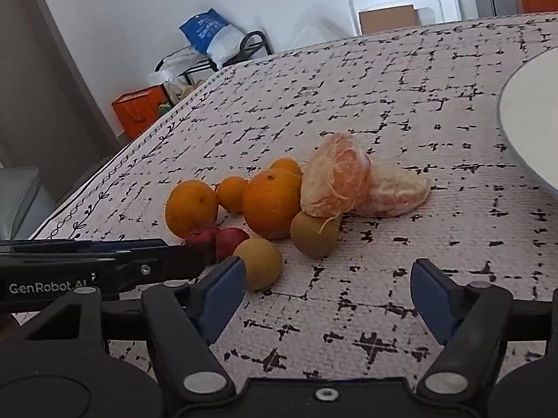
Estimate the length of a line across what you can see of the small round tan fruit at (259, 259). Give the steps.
True size ≈ 2.6 cm
Edges: (250, 238), (270, 285)
Apparent size = sqrt((270 - 250)^2 + (285 - 238)^2) = 51 px
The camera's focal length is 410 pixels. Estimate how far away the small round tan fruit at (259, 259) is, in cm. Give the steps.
Depth = focal length * true size / apparent size = 410 * 2.6 / 51 = 20.9 cm
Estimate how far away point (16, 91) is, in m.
2.021
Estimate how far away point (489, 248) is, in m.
0.182
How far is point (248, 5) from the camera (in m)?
1.891
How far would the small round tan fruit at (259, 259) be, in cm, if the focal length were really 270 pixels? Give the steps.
Depth = focal length * true size / apparent size = 270 * 2.6 / 51 = 13.8 cm
